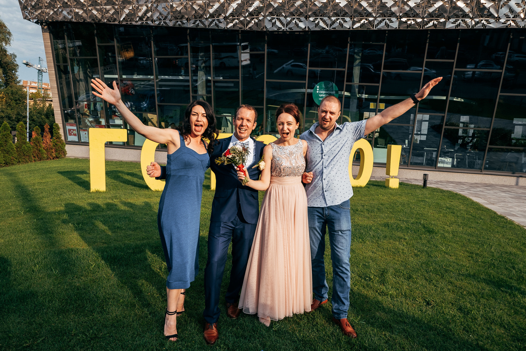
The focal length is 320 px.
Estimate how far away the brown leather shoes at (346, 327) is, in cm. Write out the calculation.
Endpoints: (332, 317), (356, 337)
Actual size ~ 24.6 cm
Size in the image = sqrt((356 - 332)**2 + (337 - 317)**2) = 31 px
Depth = focal length * actual size / size in the image = 320 * 24.6 / 31 = 253.9 cm
